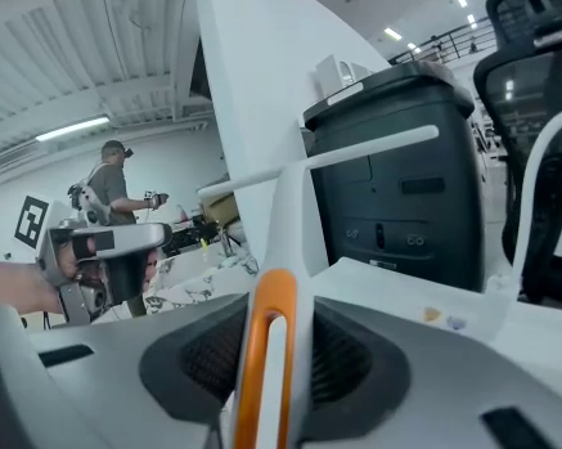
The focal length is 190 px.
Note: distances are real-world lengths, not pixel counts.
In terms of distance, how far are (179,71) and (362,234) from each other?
103.44 inches

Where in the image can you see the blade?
[368, 147]

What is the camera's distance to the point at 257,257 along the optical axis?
76.8cm

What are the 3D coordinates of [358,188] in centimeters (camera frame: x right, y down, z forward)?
(25.5, -11.5, 61.0)

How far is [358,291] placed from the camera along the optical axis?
0.48 metres

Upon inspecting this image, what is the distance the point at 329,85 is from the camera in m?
1.58

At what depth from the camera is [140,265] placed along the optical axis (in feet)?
0.67

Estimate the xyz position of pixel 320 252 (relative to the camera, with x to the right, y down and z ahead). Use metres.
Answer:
(0.155, 0.111, 0.752)

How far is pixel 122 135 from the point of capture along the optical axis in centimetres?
274.0

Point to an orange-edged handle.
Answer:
[259, 391]

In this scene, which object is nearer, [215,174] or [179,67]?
[179,67]

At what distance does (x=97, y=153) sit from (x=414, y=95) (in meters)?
4.40

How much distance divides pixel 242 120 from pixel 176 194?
11.040 feet

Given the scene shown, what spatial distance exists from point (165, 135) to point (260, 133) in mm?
3709

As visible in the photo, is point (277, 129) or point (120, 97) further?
point (120, 97)

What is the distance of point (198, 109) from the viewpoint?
9.729ft

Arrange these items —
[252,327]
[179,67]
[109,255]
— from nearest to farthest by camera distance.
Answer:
[252,327], [109,255], [179,67]

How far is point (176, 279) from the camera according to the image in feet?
3.26

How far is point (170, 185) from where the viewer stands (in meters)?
3.31
